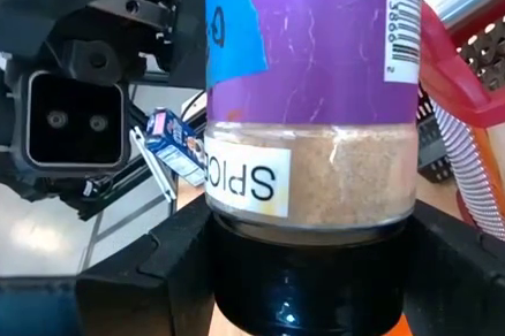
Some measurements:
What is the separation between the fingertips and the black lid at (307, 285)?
The separation between the fingertips and the black lid at (307, 285) measures 41 millimeters.
